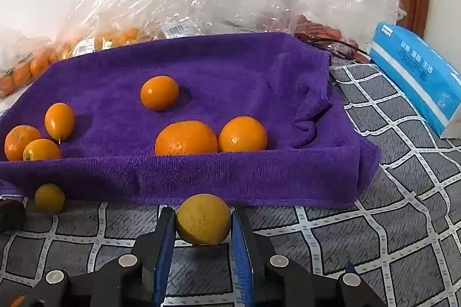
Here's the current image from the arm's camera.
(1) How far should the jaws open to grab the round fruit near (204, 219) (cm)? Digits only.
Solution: 2.5
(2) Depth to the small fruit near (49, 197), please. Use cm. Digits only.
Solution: 14.4
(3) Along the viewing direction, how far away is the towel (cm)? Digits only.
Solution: 26.4
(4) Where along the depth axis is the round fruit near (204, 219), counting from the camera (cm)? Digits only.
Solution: 10.6
